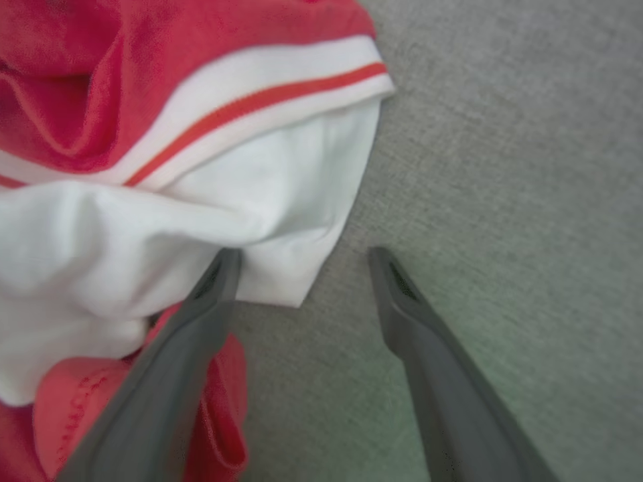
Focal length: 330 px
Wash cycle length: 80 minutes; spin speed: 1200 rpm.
> So how far away from us is pixel x=27, y=299 in this picture? Round it.
It's roughly 7 centimetres from the lens.
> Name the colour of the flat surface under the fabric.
The surface is grey.
> So how far away from us is pixel x=242, y=167 in this picture? Round it.
I'd say 7 centimetres.
> depth check: pixel x=433, y=261 beyond the point near x=75, y=254? Yes or no?
Yes
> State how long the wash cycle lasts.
The wash cycle lasts 80 minutes.
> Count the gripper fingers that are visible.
Two fingers.
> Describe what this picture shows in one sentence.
A red and white piece of fabric lies crumpled on a plain grey surface, with the gripper's fingers reaching in from the bottom.
